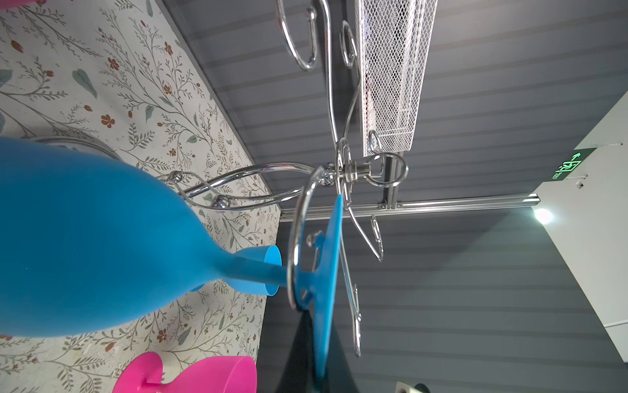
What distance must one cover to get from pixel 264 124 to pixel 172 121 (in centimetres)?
26.6

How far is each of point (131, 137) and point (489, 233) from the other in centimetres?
100.8

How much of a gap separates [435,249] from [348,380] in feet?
2.737

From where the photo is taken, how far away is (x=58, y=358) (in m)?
0.237

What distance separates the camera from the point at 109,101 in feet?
0.995

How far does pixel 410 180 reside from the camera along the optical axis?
77.3 centimetres

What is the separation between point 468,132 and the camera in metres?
0.604

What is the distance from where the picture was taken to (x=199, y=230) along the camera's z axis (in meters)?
0.102

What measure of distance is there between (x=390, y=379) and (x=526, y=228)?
64.9 cm

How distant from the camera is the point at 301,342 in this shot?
0.245 feet

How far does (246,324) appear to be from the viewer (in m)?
0.598

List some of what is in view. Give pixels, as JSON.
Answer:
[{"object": "blue wine glass", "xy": [84, 237]}]

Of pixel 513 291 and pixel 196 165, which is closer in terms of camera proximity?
pixel 196 165

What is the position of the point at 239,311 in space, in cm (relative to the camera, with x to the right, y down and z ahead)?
(-19.4, 28.2, 57.6)

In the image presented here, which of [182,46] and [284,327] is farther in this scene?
[284,327]

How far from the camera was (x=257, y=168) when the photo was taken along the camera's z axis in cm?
23.3

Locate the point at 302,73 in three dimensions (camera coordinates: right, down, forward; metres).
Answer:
(-0.026, -0.269, 0.516)

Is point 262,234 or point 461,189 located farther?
point 461,189
